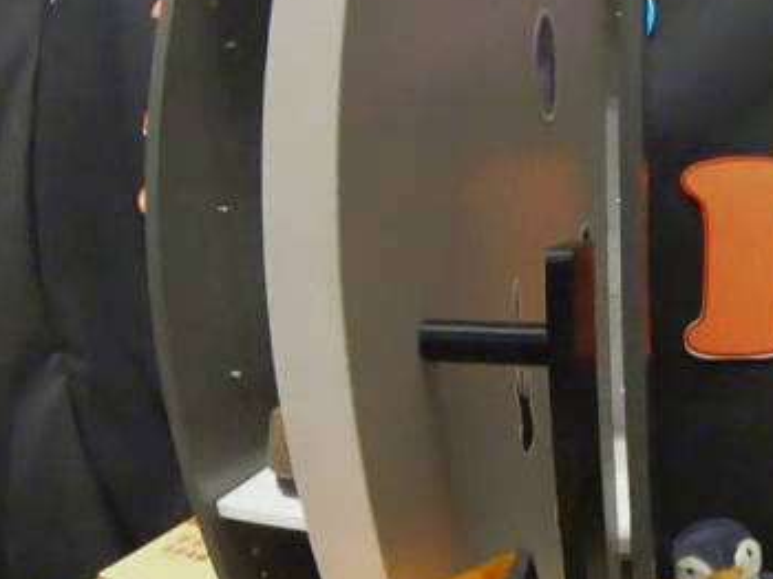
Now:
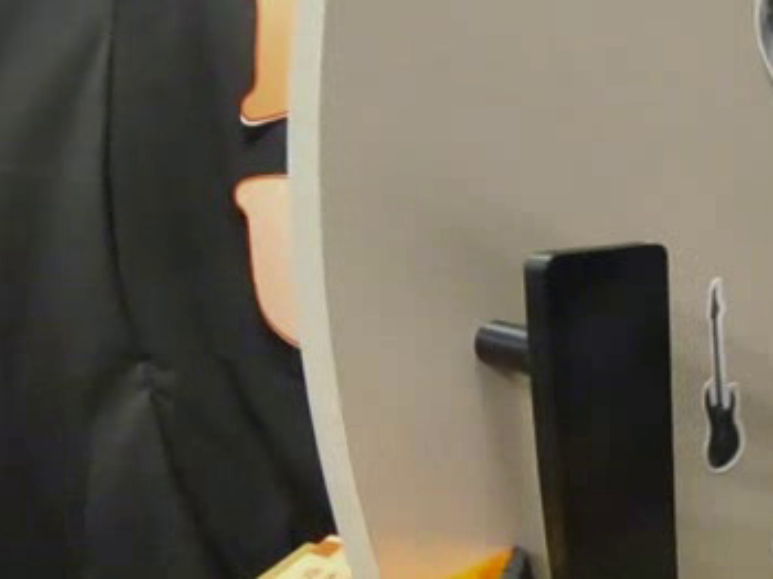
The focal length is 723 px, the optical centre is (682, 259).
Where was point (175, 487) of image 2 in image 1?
[85, 466]
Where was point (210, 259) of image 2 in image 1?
[118, 259]
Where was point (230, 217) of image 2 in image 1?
[133, 221]
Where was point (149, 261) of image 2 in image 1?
[64, 260]
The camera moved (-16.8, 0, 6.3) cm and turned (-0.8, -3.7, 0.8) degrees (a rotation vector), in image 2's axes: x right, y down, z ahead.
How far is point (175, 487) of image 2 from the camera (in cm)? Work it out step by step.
Match in image 1: (85, 466)
Lens distortion: too large to triangulate
Estimated depth ≈ 87.8 cm
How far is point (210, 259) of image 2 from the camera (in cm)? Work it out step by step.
Match in image 1: (118, 259)
Lens distortion: too large to triangulate
Estimated depth ≈ 90.6 cm
